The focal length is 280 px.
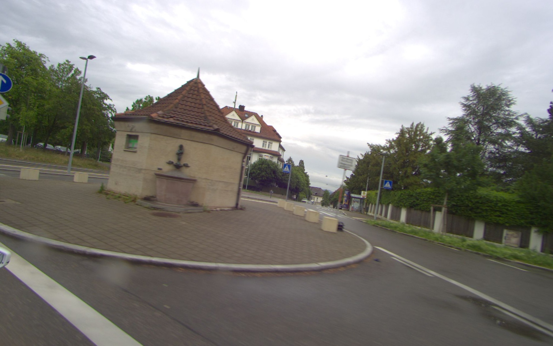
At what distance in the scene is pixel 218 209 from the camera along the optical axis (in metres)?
10.0

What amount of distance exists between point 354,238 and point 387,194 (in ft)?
63.0

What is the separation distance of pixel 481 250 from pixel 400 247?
18.5 feet

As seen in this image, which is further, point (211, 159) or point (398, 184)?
point (398, 184)

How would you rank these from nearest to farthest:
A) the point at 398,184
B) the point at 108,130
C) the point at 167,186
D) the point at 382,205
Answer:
the point at 167,186 → the point at 398,184 → the point at 382,205 → the point at 108,130

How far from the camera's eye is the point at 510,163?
87.2 feet

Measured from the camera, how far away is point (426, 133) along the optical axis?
24.9 metres

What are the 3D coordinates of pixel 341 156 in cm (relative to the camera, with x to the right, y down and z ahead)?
(248, -91, 1112)

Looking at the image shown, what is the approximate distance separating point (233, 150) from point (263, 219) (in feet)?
9.01

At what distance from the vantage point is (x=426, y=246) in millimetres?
11999

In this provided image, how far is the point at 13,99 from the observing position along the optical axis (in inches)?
1196

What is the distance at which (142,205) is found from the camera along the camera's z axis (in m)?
8.41

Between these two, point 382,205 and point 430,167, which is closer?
point 430,167

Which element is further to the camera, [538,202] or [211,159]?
[538,202]

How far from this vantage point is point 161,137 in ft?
30.3

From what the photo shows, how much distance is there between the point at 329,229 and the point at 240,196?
367 cm

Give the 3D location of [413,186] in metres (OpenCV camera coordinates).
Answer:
(10.85, 0.42, 22.76)

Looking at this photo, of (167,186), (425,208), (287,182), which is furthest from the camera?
(287,182)

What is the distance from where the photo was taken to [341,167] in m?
11.1

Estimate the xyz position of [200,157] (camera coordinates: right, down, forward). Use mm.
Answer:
(-2595, -740, 9556)

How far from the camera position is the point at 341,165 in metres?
11.1

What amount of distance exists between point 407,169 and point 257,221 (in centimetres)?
1887

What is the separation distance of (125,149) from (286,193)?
171 ft
